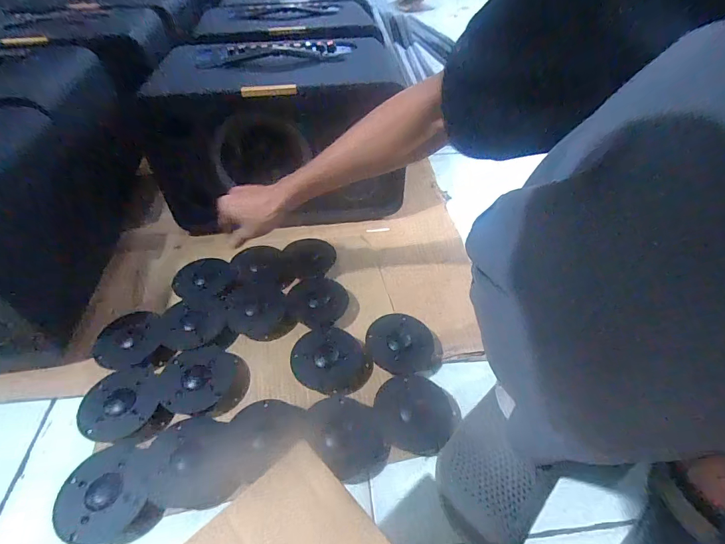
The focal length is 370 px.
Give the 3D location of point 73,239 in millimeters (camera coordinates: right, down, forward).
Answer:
(-483, -54, 626)

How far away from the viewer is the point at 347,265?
0.636m

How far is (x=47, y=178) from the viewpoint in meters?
0.579

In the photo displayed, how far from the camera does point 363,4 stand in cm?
100.3

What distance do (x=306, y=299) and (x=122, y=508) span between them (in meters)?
0.313

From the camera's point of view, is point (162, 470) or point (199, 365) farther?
point (199, 365)

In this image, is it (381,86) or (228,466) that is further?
(381,86)

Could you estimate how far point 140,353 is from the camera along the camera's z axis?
0.498m

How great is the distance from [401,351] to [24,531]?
17.92 inches

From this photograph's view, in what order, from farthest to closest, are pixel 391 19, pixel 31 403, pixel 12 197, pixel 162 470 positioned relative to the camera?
pixel 391 19 > pixel 12 197 > pixel 31 403 > pixel 162 470

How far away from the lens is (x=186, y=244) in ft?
2.269

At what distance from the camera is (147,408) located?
0.450m

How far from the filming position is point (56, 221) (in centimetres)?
60.7

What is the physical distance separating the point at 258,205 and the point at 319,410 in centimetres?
27.3

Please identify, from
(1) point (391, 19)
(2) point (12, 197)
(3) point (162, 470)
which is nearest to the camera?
(3) point (162, 470)

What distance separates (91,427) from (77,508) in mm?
84

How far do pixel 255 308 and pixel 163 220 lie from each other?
0.292 m

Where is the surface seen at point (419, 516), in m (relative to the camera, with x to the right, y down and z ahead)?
(0.060, 0.261, 0.399)

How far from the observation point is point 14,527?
0.395 m

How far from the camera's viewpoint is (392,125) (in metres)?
0.398

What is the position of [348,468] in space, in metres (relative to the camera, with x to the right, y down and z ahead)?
(-0.016, 0.221, 0.422)

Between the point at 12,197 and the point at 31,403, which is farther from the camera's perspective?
the point at 12,197

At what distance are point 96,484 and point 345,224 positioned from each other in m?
0.519
